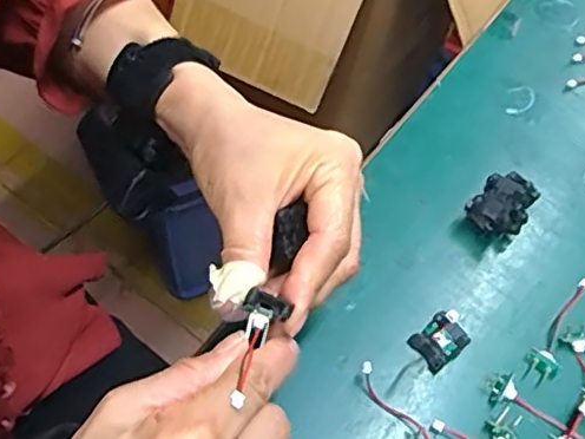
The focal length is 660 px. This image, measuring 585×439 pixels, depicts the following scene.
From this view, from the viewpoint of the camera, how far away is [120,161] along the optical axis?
0.358 m

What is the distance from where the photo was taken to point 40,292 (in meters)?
0.479

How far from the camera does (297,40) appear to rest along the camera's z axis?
0.532m

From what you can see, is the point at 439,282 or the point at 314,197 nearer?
the point at 314,197

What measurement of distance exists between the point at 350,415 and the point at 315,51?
31.3 centimetres

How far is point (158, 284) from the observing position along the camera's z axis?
1120 millimetres

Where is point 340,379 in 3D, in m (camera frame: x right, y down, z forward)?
(0.023, 0.078, 0.325)

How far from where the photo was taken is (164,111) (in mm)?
335

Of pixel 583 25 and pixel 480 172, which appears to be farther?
pixel 583 25

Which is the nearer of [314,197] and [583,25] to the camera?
[314,197]

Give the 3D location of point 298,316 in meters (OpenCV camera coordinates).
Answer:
(0.003, 0.040, 0.274)

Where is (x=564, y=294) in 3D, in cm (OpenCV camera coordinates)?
(14.3, 3.9, 35.6)

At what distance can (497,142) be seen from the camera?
409 mm

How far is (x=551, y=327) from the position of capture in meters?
0.346

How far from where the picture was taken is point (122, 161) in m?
0.358

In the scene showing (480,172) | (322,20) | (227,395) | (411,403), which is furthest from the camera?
(322,20)

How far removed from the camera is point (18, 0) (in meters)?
0.353

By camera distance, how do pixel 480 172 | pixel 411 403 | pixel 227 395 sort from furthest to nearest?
pixel 480 172, pixel 411 403, pixel 227 395

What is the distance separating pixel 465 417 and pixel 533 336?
5.7 centimetres

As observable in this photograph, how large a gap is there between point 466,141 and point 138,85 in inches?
7.80

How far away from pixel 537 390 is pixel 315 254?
5.49 inches

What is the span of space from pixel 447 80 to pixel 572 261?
13.8 cm

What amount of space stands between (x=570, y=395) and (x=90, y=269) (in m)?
0.349
